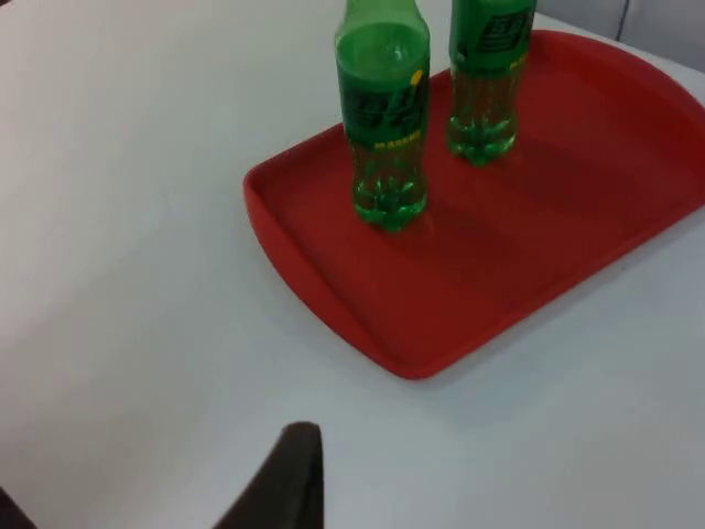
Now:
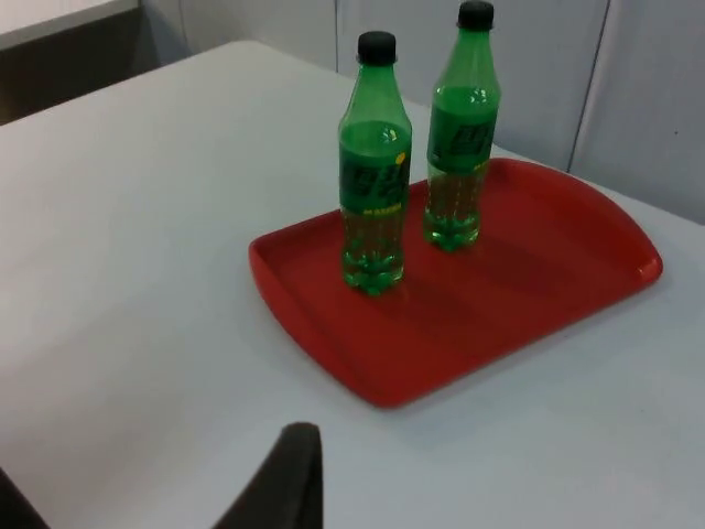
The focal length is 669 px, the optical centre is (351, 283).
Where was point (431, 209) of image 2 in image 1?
[456, 116]
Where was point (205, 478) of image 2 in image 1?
[218, 480]
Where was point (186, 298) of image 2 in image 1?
[178, 250]
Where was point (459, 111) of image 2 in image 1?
[489, 1]
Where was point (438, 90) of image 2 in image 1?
out of view
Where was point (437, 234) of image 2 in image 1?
[465, 145]
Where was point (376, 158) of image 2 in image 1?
[385, 82]
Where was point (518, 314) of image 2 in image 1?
[565, 245]
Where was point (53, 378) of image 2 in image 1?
[39, 364]
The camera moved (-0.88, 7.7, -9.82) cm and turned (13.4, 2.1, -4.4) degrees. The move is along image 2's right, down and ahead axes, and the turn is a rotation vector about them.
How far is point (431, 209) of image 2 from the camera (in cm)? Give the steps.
Match in image 1: (456, 116)
Lens distortion: small
With the camera's turn undone = (456, 116) rotated by (-13.4, -2.1, 4.4) degrees = (434, 283)
Disparity in y = 283 − 209 = 74 px
Pixels from centre = 283 − 283 = 0 px
Depth = (focal length × move down − pixels from centre × move ahead) / disparity = (669 × 7.7 − 0 × (-9.82)) / 74 = (5151.3 − 0) / 74 = 5151.3 / 74 = 69.6 cm
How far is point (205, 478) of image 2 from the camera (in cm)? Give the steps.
Match in image 1: (218, 480)
Lens distortion: small
With the camera's turn undone = (218, 480) rotated by (-13.4, -2.1, 4.4) degrees = (154, 655)
Disparity in y = 655 − 478 = 177 px
Pixels from centre = 655 − 283 = 372 px
Depth = (focal length × move down − pixels from centre × move ahead) / disparity = (669 × 7.7 − 372 × (-9.82)) / 177 = (5151.3 − (-3653.04)) / 177 = 8804.34 / 177 = 49.7 cm
